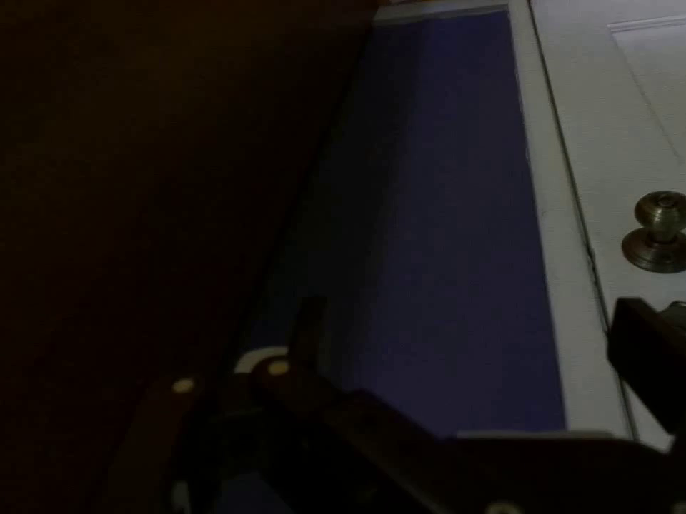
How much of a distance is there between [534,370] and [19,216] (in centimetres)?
38.5

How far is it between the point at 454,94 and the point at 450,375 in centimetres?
55.2

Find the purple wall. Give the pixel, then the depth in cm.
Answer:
(437, 230), 59.8 cm

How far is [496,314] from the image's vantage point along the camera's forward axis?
48.8 cm

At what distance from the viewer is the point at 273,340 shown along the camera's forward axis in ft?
1.72

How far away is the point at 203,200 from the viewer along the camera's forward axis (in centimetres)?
48.4

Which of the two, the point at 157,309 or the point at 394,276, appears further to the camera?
the point at 394,276

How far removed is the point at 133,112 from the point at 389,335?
0.29 m

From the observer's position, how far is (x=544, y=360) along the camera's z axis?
0.44m

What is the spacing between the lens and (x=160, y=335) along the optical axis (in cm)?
42.2

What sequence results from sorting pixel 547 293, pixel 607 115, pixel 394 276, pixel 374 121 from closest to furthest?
pixel 547 293, pixel 394 276, pixel 607 115, pixel 374 121

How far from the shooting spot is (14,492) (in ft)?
0.97

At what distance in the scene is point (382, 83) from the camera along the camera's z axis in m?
0.94

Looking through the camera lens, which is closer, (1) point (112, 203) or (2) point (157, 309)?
(1) point (112, 203)

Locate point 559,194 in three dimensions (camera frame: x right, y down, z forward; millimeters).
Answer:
(246, -71, 585)

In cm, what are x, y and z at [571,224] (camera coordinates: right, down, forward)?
(24.2, -3.4, 54.3)

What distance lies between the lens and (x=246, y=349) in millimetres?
525

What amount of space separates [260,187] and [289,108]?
14.7 centimetres
